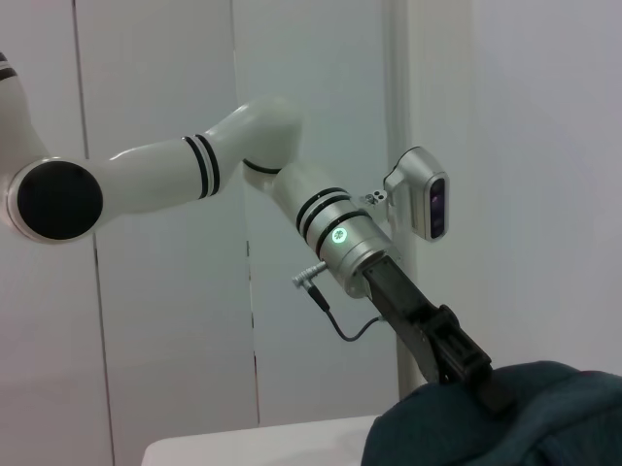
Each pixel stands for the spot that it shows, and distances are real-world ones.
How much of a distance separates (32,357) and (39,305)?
13.5 cm

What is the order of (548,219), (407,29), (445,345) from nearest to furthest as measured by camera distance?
(445,345) → (548,219) → (407,29)

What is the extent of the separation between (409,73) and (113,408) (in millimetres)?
1123

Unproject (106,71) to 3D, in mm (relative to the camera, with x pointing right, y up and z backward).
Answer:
(-535, 416, -1505)

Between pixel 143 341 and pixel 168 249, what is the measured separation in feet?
0.812

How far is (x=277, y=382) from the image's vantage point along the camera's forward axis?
60.31 inches

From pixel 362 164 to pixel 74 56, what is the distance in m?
0.775

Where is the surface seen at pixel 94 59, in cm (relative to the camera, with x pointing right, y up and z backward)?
(-56.3, 44.4, -150.1)

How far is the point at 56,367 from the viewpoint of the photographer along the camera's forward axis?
1.515 m

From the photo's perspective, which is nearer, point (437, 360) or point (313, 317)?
point (437, 360)

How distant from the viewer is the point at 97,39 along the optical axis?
1.498m

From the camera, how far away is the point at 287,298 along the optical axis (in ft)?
4.997

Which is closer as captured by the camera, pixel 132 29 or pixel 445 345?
pixel 445 345

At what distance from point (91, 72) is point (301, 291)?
2.527 feet

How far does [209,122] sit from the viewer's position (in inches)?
59.73

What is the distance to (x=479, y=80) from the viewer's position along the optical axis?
1.034m

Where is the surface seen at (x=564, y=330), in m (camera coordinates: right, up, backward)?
(0.346, -0.134, -0.833)

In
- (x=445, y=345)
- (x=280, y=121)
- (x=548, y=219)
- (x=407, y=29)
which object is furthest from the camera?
(x=407, y=29)

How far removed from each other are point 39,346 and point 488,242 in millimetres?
1144

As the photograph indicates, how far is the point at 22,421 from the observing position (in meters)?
1.516

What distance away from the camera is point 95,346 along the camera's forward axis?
151.9 centimetres

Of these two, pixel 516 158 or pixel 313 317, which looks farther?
pixel 313 317

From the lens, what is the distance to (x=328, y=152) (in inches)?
58.97
